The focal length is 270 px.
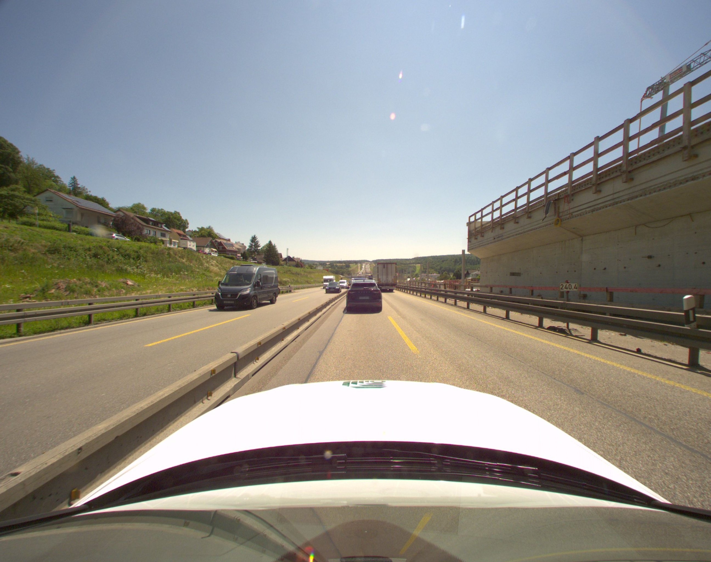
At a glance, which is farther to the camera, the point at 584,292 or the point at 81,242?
the point at 81,242

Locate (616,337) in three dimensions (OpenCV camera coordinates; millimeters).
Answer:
(6710, 1491, 6964)

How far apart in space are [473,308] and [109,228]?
3273 inches

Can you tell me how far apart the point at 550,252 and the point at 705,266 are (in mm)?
6375

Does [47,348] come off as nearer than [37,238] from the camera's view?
Yes

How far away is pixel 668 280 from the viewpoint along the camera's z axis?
8420 mm

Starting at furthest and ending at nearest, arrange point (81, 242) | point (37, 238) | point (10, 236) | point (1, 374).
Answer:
point (81, 242) > point (37, 238) > point (10, 236) > point (1, 374)

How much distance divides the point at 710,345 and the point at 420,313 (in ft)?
28.2

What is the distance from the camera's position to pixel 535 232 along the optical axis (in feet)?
44.2

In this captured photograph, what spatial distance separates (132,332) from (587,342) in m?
12.6

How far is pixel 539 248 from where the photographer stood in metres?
14.7

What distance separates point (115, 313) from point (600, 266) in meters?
20.4

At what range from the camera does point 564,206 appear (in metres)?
11.2

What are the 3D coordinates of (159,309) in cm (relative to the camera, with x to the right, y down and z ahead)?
(-1006, 149, 1331)

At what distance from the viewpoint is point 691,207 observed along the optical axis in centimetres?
760

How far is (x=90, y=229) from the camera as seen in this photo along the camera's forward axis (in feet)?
197

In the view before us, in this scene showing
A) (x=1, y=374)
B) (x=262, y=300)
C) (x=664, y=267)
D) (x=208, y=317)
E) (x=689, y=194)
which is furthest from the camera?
(x=262, y=300)

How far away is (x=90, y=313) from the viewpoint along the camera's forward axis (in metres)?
9.52

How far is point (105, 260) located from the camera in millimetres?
31098

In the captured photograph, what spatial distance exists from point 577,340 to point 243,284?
14.9 m

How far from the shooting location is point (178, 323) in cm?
992

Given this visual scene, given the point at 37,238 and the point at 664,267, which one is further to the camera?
the point at 37,238

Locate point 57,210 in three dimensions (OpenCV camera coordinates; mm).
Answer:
(-62132, -13995, 54608)
